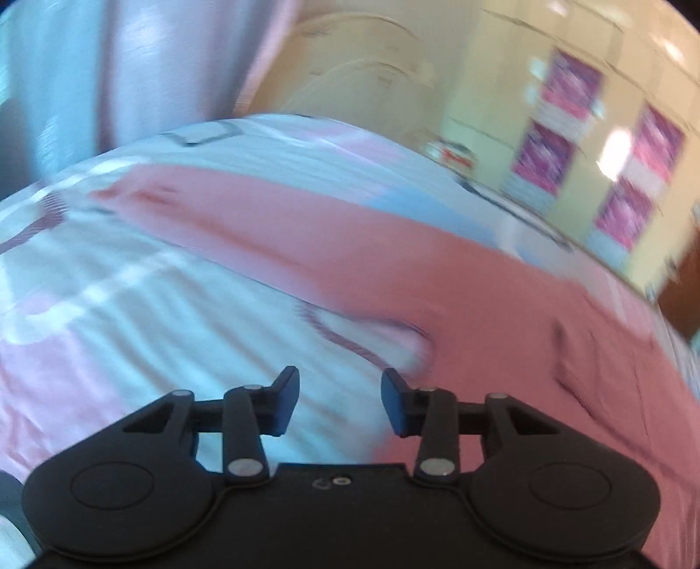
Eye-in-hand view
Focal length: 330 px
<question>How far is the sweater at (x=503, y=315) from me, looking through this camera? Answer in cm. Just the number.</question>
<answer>29.8</answer>
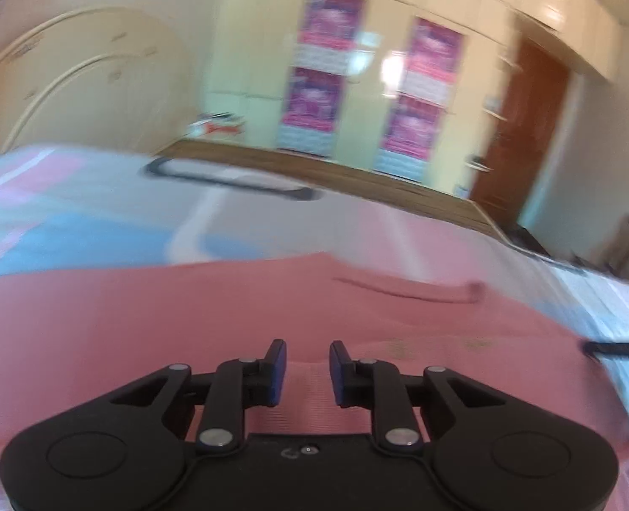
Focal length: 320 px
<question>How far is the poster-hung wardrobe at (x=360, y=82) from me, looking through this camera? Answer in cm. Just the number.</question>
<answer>199.7</answer>
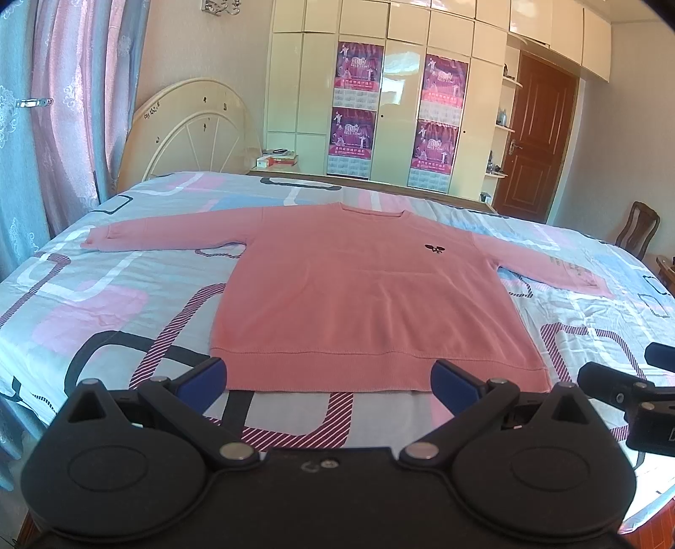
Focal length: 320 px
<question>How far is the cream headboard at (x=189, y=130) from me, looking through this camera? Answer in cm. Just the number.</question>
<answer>133.5</answer>
